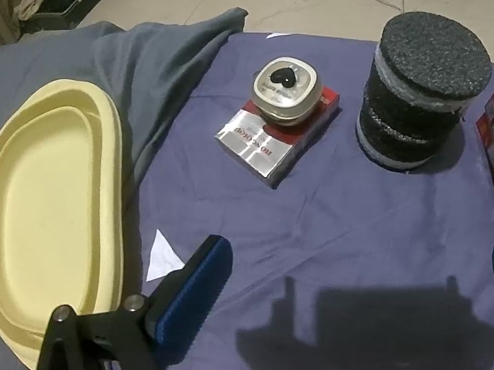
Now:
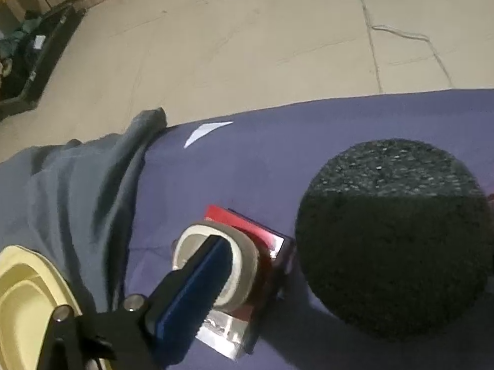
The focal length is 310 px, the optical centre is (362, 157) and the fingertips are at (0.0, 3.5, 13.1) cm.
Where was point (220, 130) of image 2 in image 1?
[295, 35]
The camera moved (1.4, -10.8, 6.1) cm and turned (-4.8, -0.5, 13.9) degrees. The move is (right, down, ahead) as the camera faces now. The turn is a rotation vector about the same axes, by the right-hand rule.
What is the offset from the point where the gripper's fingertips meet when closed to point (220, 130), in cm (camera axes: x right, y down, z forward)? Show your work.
Same point in image 1: (295, 35)
Lens distortion: too large to triangulate
Depth by eye: about 21.5 cm
Right of the camera: about -10.6 cm
Down from the camera: about -2.0 cm
Offset = (right, down, depth) - fingertips = (-10.6, -2.0, 21.5) - (0.0, 3.5, 13.1) = (-10.6, -5.5, 8.4) cm
Between the fingers? no
